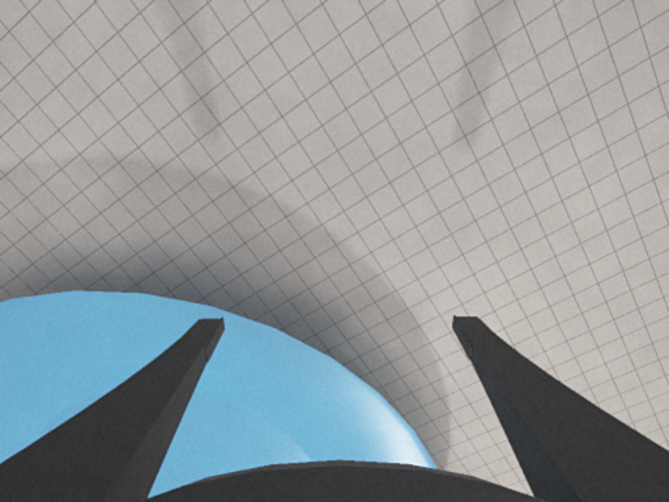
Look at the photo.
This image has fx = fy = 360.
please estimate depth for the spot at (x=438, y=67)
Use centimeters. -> 11.2 cm
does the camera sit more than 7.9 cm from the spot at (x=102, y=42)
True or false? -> true
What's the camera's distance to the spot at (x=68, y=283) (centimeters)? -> 14.3 cm
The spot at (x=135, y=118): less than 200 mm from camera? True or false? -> true
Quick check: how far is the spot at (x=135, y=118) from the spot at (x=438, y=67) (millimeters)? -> 100 mm
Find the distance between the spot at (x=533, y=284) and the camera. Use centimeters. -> 13.8 cm
